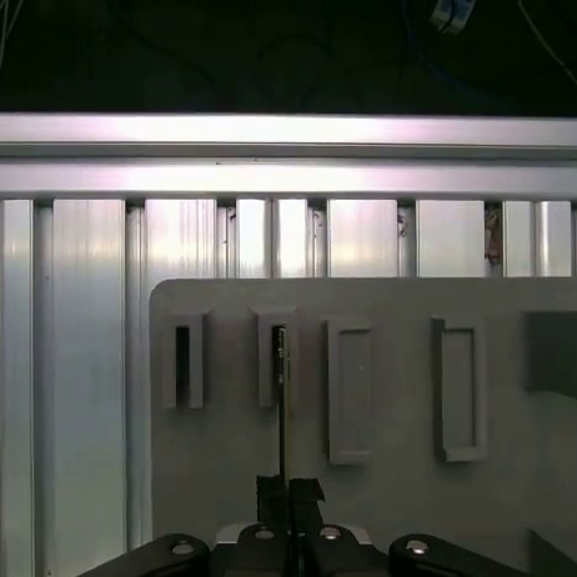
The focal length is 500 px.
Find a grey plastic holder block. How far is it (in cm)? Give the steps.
Position in the image: (460, 344)
Endpoints: (458, 316), (461, 461)
Span in pixels = √((461 - 458)² + (461 - 316)²) = 145 px
Actual span ≈ 5.9 cm
Distance = focal length · actual span / span in pixels = 500 · 5.9 / 145 = 20.3 cm
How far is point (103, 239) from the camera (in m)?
0.215
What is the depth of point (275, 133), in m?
0.217
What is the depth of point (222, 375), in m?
0.208
